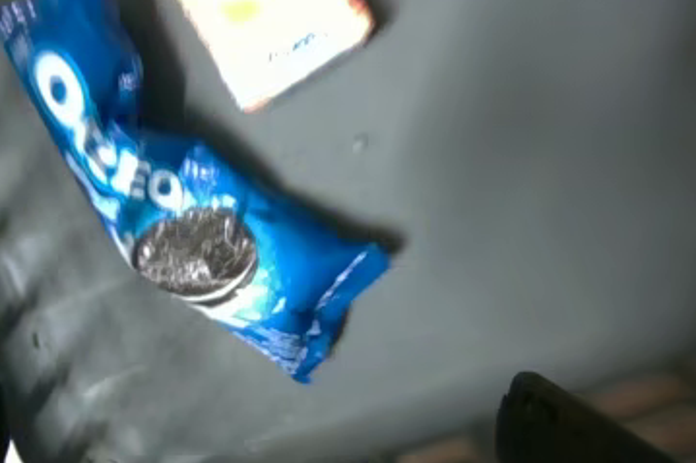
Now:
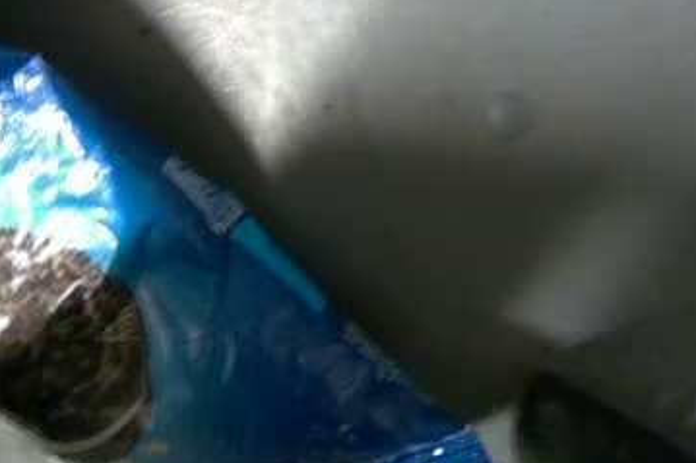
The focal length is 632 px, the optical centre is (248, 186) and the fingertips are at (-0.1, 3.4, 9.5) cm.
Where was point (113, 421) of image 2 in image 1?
[243, 273]
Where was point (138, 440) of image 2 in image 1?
[254, 277]
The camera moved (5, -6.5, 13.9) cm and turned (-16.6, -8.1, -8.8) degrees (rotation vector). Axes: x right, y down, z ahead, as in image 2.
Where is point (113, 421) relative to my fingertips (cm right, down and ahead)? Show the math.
Same point in image 1: (243, 273)
Lens distortion: small
Corrected for the turn = (243, 273) rotated by (16.6, 8.1, 8.8) degrees = (334, 94)
Disparity in y = 94 - 421 = -327 px
Pixels from centre = 94 - 186 = -92 px
Depth = (focal length * move down - pixels from centre * move ahead) / disparity = (632 * (-6.5) - (-92) * 13.9) / (-327) = (-4108 - (-1278.8)) / (-327) = -2829.2 / (-327) = 8.7 cm
Right of the camera = (x - centre x) * depth / focal length = (113 - 248) * 8.7 / 632 = -1.9 cm
Down from the camera = (y - centre y) * depth / focal length = (421 - 186) * 8.7 / 632 = 3.2 cm
From the fingertips = (right, down, depth) - fingertips = (-1.9, 3.2, 8.7) - (-0.1, 3.4, 9.5) = (-1.8, -0.2, -0.8) cm
Between the fingers? yes
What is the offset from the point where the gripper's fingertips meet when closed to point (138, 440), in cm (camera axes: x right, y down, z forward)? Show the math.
Same point in image 1: (254, 277)
Lens distortion: small
Corrected for the turn = (254, 277) rotated by (16.6, 8.1, 8.8) degrees = (344, 100)
Disparity in y = 100 - 440 = -340 px
Pixels from centre = 100 - 186 = -86 px
Depth = (focal length * move down - pixels from centre * move ahead) / disparity = (632 * (-6.5) - (-86) * 13.9) / (-340) = (-4108 - (-1195.4)) / (-340) = -2912.6 / (-340) = 8.6 cm
Right of the camera = (x - centre x) * depth / focal length = (138 - 248) * 8.6 / 632 = -1.5 cm
Down from the camera = (y - centre y) * depth / focal length = (440 - 186) * 8.6 / 632 = 3.5 cm
From the fingertips = (right, down, depth) - fingertips = (-1.5, 3.5, 8.6) - (-0.1, 3.4, 9.5) = (-1.4, 0.1, -0.9) cm
Between the fingers? yes
